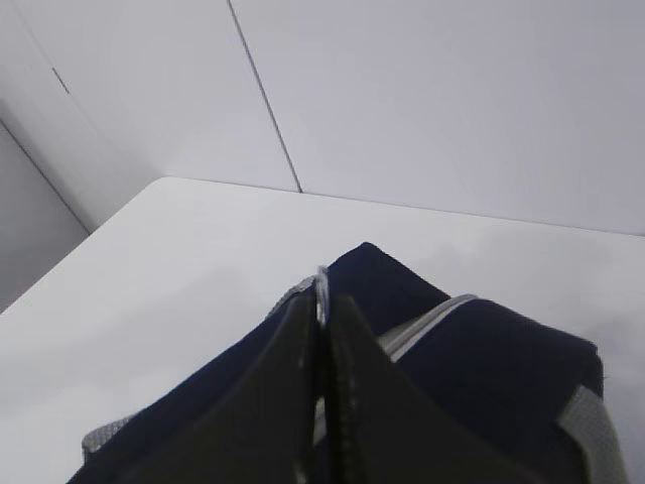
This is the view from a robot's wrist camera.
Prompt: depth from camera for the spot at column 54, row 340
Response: Maybe 59.4 cm.

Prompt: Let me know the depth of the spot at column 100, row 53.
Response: Roughly 72.8 cm from the viewpoint.

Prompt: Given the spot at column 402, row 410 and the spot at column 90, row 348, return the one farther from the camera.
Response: Probably the spot at column 90, row 348.

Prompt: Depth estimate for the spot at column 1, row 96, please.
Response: About 99.4 cm from the camera.

